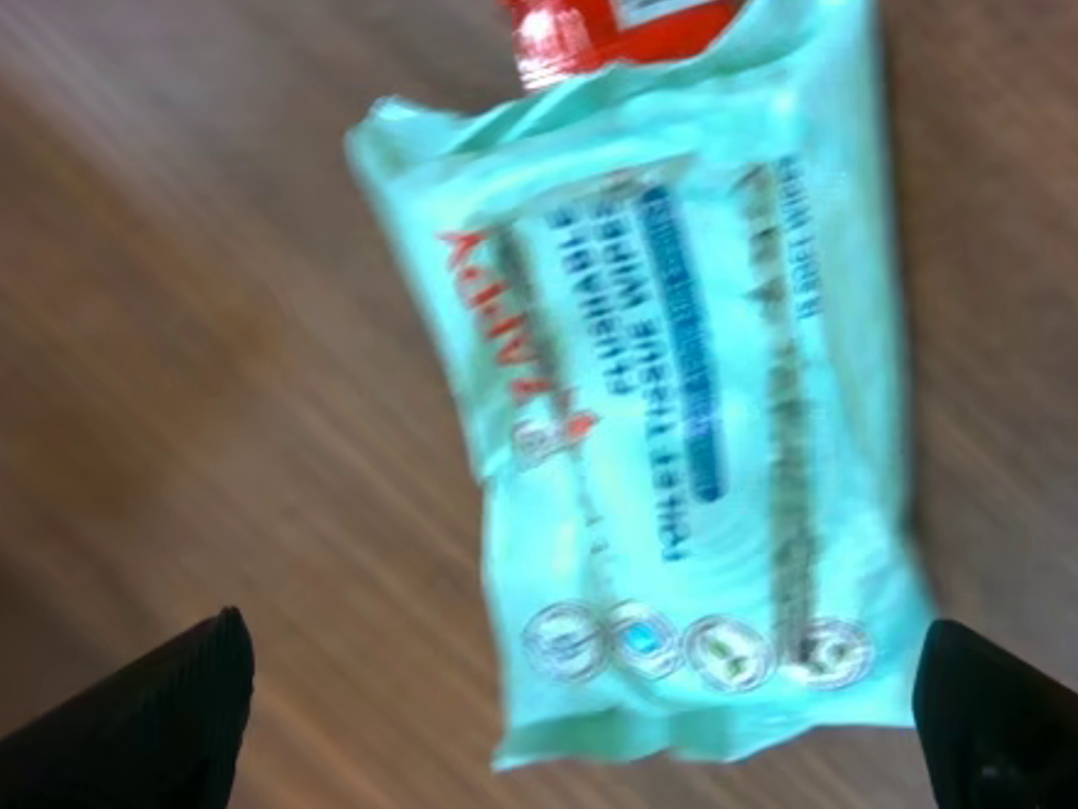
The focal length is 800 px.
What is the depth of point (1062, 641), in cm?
14.2
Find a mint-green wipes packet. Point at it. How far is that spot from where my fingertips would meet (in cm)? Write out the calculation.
Where the fingertips would meet: at (581, 658), depth ≈ 9.5 cm
Mint-green wipes packet: at (643, 234), depth ≈ 11.2 cm
Ahead = object depth - fingertip depth = 11.2 - 9.5 = 1.7 cm
Right of the fingertips ≈ 0.9 cm
Down from the fingertips ≈ -5.3 cm
Total distance = √(ahead² + right² + down²) = √(1.7² + 0.9² + (-5.3)²) = 5.6 cm
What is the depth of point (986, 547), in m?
0.141
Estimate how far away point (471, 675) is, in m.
0.181
